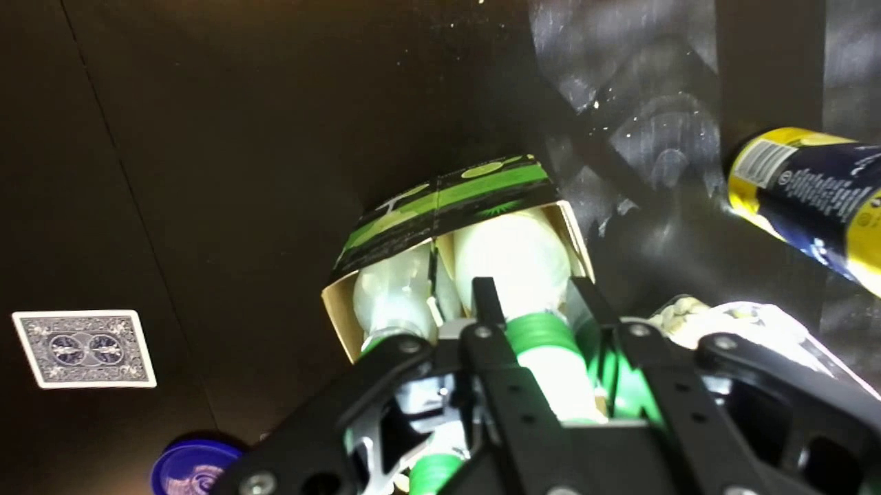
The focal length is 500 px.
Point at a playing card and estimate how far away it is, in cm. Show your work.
Location: (86, 348)
Endpoints: (24, 350), (147, 348)
Span in the image = √((147 - 24)² + (350 - 348)²) = 123 px
Actual span ≈ 9.2 cm
Depth = focal length × actual span / span in the image = 500 × 9.2 / 123 = 37.4 cm
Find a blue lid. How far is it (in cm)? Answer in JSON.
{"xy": [194, 469], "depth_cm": 40.0}
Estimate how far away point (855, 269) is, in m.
0.199
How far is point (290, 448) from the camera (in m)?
0.087
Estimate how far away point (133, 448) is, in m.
0.398
